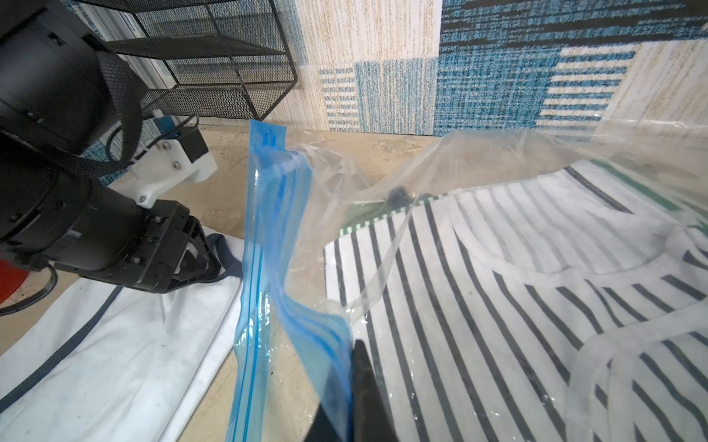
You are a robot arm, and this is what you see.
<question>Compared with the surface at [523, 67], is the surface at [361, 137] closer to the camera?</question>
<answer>no</answer>
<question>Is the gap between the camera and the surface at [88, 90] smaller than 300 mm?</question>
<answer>yes</answer>
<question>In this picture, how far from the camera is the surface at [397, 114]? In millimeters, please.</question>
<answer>429 mm</answer>
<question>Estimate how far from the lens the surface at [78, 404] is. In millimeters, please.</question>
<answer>213 mm</answer>
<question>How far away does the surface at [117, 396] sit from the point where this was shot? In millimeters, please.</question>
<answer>215 mm</answer>
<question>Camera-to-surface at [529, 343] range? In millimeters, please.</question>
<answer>168 mm</answer>
